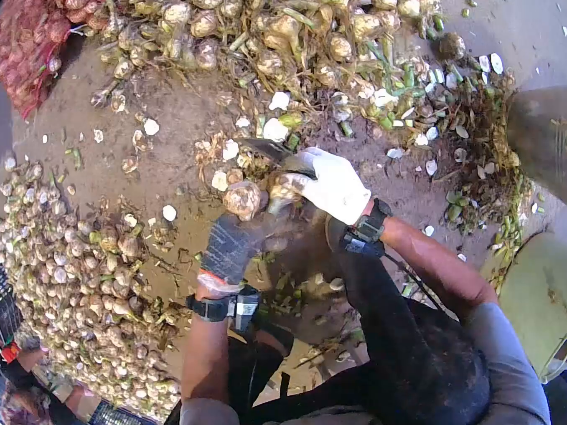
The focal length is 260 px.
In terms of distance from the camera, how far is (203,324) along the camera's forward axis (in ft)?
1.119

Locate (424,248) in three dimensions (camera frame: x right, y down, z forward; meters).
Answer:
(0.197, 0.049, 0.319)

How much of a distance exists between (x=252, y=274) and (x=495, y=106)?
0.757 meters

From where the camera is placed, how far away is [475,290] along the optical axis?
28.4 centimetres

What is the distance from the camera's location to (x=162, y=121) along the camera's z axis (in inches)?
20.25

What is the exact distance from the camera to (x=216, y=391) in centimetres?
33.0

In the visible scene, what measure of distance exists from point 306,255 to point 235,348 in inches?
12.45

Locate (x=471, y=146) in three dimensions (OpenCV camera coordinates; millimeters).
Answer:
(440, -162, 474)

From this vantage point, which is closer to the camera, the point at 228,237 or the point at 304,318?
the point at 228,237

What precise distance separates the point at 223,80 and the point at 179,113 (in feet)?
0.402

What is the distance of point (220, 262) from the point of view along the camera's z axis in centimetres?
33.6

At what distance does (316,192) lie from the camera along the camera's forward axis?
1.134 feet

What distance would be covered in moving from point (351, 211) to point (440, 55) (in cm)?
44.7

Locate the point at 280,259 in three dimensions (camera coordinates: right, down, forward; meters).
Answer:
(-0.008, 0.111, 0.607)

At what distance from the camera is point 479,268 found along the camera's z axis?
1.980 feet

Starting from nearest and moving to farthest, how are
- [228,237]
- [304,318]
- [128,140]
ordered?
[228,237], [128,140], [304,318]

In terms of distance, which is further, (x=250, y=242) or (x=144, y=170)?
(x=144, y=170)

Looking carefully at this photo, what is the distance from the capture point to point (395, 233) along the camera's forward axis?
0.328 meters

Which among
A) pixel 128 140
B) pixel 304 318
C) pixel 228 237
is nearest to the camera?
pixel 228 237

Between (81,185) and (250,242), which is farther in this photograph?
(81,185)

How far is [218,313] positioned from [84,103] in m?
0.656

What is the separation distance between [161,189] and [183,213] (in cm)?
8.0

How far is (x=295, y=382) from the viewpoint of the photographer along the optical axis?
77.7 cm
